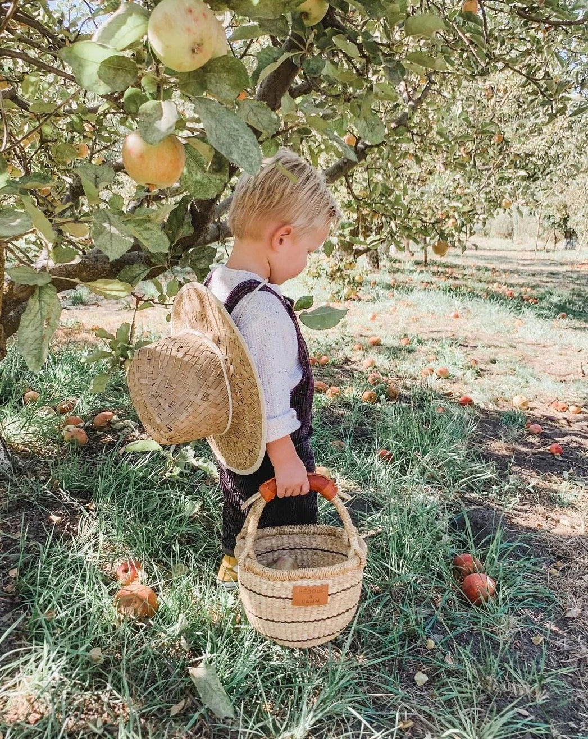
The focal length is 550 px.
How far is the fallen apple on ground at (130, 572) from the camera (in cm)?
163.1
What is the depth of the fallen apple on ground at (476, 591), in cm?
175.0
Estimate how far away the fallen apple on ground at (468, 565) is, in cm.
184.2
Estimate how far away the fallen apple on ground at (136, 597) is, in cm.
150.3
